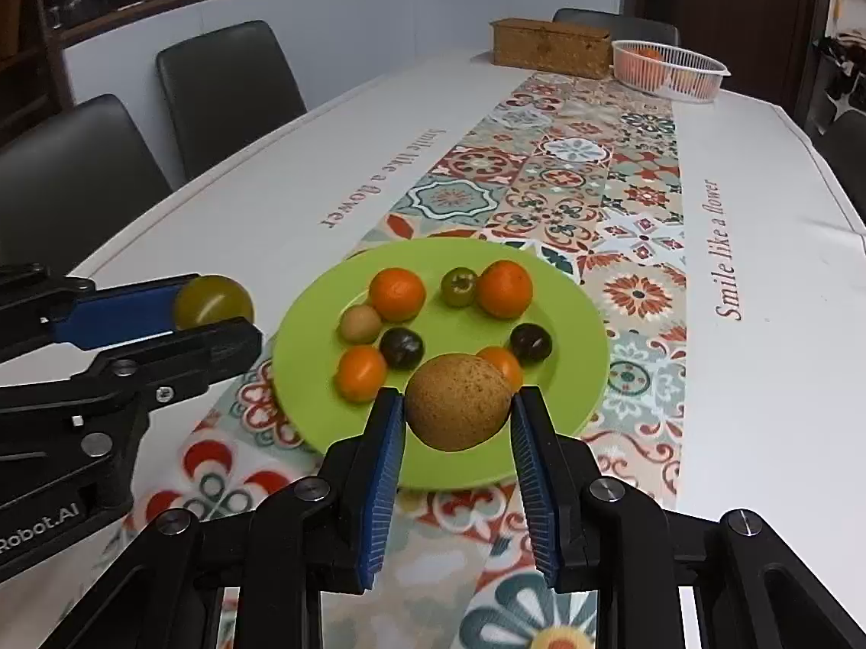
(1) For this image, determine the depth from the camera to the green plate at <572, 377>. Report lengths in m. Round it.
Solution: Roughly 0.28 m
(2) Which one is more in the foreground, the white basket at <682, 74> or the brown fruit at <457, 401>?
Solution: The brown fruit
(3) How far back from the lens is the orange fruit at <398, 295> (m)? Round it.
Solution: Roughly 0.31 m
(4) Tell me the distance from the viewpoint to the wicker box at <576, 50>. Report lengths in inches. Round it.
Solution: Roughly 35 in
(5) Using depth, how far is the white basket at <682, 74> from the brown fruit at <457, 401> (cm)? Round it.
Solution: Roughly 90 cm
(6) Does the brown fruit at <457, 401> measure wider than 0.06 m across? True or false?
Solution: False
